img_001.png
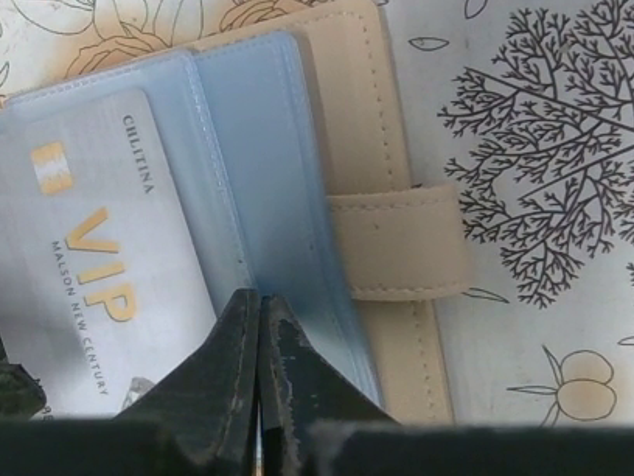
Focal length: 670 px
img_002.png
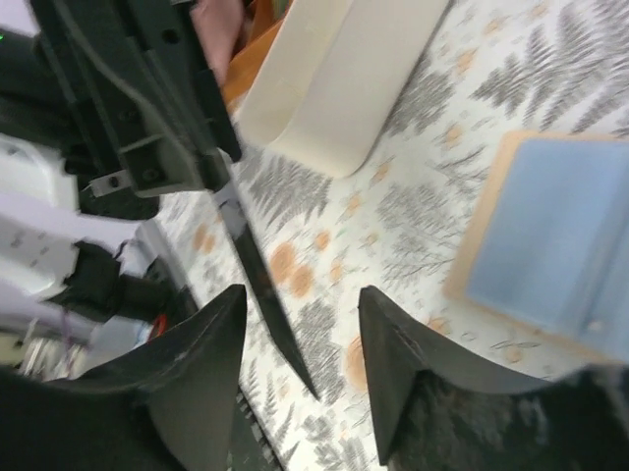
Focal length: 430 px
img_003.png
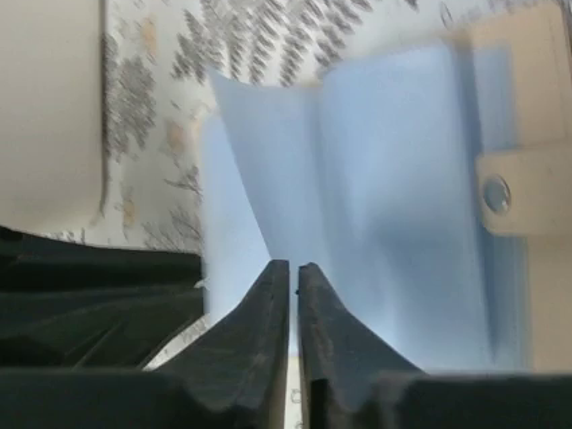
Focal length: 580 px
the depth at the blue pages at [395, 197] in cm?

The picture puts the blue pages at [395, 197] at a depth of 18.6 centimeters.

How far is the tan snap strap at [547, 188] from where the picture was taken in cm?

The camera sees the tan snap strap at [547, 188] at a depth of 15.7 centimeters.

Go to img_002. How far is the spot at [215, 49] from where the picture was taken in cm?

From where the picture was taken, the spot at [215, 49] is about 53.8 centimeters away.

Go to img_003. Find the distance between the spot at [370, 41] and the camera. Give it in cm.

The scene depth at the spot at [370, 41] is 19.9 centimeters.

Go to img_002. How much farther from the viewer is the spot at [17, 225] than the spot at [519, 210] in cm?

The depth gap between the spot at [519, 210] and the farther spot at [17, 225] is 21.1 centimeters.

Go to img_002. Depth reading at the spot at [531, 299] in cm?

By my estimate, the spot at [531, 299] is 21.0 centimeters from the camera.

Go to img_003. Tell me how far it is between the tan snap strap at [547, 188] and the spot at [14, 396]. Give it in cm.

The 3D distance between the tan snap strap at [547, 188] and the spot at [14, 396] comes to 15.2 centimeters.

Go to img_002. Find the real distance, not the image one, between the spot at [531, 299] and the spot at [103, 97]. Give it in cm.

The distance from the spot at [531, 299] to the spot at [103, 97] is 22.6 centimeters.

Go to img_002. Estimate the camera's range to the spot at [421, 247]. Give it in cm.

The scene depth at the spot at [421, 247] is 28.3 centimeters.

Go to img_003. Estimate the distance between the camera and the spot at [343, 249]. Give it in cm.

The picture puts the spot at [343, 249] at a depth of 20.3 centimeters.

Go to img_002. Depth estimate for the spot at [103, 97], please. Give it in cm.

From where the picture was taken, the spot at [103, 97] is about 19.4 centimeters away.

